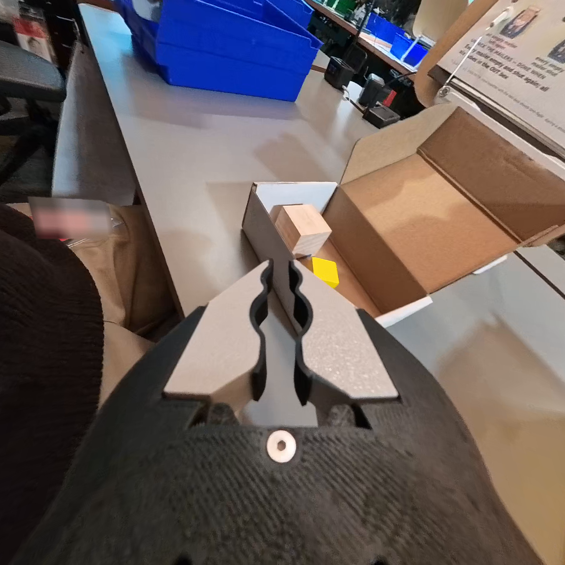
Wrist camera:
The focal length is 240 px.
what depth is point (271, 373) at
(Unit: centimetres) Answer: 17.7 cm
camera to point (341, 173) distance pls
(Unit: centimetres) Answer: 40.0 cm
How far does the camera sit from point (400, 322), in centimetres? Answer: 25.0 cm
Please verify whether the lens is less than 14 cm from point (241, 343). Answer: yep
